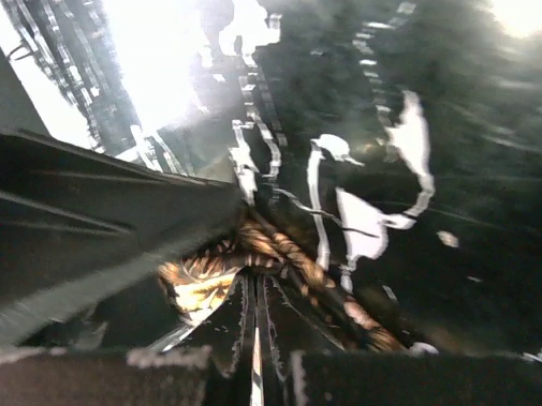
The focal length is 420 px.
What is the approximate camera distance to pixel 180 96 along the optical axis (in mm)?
140

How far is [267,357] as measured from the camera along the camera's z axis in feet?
0.248

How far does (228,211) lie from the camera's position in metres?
0.133

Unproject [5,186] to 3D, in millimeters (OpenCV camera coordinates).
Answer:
(-84, -5, 131)

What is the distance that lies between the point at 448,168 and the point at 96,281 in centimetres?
9.5

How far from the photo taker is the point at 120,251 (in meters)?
0.121

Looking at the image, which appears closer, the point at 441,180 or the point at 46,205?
the point at 441,180

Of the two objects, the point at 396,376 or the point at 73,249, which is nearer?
the point at 396,376

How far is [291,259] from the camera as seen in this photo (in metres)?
0.132

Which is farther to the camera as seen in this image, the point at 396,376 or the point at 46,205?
the point at 46,205

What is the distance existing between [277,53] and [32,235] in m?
0.092

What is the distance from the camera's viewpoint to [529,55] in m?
0.048

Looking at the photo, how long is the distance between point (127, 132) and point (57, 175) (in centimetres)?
10.2

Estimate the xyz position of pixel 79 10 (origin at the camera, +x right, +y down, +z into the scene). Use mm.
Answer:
(-83, -84, 183)

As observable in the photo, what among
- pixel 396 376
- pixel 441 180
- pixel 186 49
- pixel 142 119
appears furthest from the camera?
pixel 142 119

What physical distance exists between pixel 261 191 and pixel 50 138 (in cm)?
7.0

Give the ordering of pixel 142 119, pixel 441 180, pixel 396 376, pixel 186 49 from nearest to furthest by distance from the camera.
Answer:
pixel 396 376, pixel 441 180, pixel 186 49, pixel 142 119

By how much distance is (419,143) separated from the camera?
2.65 inches

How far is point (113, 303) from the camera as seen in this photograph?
15.8 centimetres

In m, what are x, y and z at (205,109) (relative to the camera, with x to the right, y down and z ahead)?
(-0.020, -0.028, 0.129)

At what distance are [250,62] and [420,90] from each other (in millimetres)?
44

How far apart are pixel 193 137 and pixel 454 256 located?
103mm

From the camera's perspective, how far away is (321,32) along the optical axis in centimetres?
7.2
